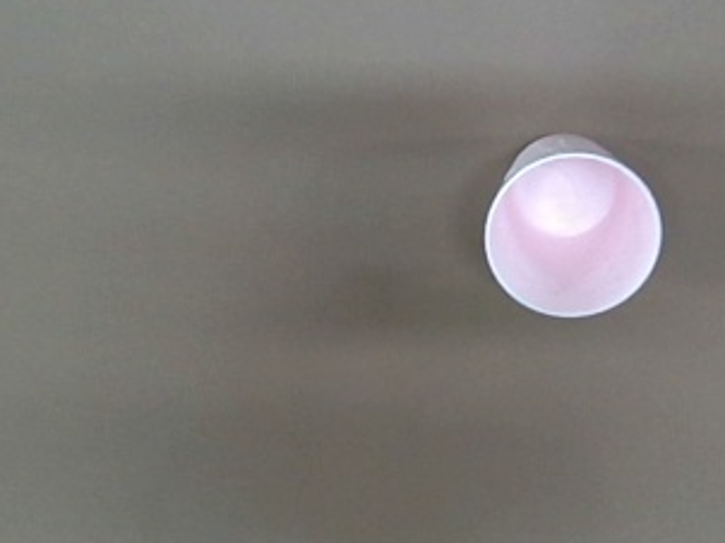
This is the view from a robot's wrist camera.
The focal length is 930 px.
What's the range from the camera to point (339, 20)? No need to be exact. 458 mm
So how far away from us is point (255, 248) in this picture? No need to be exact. 505 mm
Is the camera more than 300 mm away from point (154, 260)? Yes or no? Yes
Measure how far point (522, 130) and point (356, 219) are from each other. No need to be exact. 98 mm
